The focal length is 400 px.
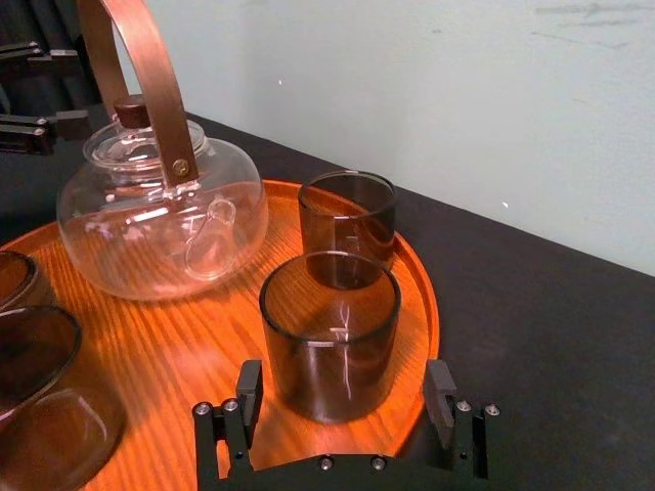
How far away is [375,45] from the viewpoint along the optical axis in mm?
376

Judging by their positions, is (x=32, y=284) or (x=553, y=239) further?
(x=553, y=239)

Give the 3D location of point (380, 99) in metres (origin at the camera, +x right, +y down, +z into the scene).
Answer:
(0.050, -0.151, 0.400)

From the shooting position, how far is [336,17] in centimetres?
39.4

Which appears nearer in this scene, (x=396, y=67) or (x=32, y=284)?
(x=32, y=284)

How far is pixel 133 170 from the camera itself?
0.24 metres

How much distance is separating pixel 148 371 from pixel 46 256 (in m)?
0.18

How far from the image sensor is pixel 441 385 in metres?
0.16

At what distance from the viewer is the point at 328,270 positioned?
0.735 feet

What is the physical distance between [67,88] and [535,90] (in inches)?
36.85

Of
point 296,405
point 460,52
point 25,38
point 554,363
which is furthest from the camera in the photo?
point 25,38

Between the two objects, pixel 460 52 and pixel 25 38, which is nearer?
pixel 460 52

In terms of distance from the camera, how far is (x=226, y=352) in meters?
0.24

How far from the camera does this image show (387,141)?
0.42m

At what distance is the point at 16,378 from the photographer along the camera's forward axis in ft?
0.67

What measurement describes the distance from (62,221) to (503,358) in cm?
28.6

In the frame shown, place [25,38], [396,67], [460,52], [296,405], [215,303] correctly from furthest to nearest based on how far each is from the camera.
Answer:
[25,38] > [396,67] > [460,52] > [215,303] > [296,405]

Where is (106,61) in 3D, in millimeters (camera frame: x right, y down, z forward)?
(-159, -136, 285)

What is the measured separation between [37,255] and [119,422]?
209 millimetres

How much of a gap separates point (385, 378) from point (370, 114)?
0.30m

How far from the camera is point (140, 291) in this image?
0.846 feet

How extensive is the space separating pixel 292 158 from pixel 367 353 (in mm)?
368

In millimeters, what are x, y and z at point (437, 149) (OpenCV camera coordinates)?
(102, -96, 379)
